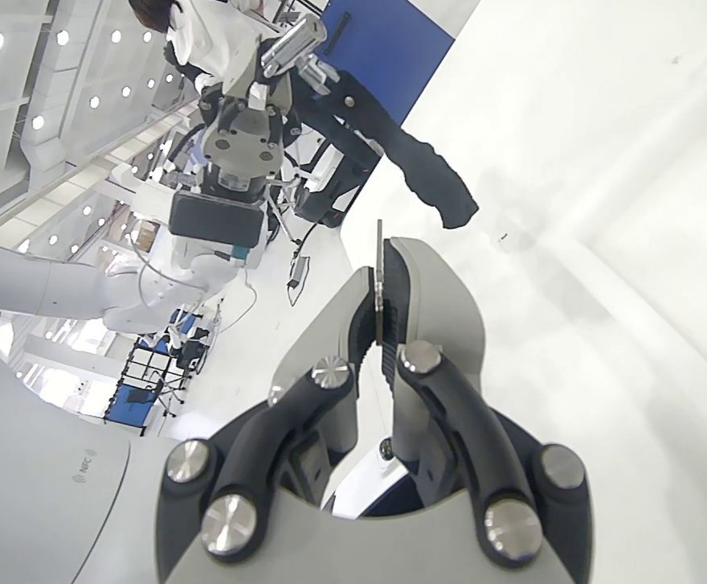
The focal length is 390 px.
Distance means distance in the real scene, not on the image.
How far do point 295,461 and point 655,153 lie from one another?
1.119 ft

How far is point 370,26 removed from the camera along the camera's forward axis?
1.579m

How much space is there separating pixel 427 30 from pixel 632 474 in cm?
190.2

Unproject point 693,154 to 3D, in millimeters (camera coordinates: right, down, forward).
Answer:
(244, -97, 252)

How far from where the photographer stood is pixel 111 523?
0.400 m

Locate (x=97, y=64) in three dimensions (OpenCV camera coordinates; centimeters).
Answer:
(-367.4, -326.3, 527.2)

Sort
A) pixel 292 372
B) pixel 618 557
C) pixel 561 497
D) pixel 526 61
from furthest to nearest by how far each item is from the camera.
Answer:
pixel 526 61 → pixel 618 557 → pixel 292 372 → pixel 561 497

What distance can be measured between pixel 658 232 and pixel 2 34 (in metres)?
5.802

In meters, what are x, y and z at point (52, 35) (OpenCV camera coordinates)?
(-3.647, -3.084, 4.328)

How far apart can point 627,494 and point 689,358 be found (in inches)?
3.43

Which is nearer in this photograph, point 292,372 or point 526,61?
point 292,372

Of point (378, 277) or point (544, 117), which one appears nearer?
point (378, 277)

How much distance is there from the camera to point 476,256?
41.7 cm

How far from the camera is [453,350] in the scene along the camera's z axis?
0.096 m

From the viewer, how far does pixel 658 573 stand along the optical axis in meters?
0.194

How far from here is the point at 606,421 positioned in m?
0.246

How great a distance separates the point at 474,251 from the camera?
425 millimetres

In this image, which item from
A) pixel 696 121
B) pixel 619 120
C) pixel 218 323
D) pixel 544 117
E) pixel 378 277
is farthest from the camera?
pixel 218 323

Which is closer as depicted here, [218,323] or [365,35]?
[365,35]

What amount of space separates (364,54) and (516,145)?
1.494m

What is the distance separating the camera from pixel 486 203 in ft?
1.442

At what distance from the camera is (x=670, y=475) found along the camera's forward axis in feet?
0.675

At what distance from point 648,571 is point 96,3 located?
6863 millimetres
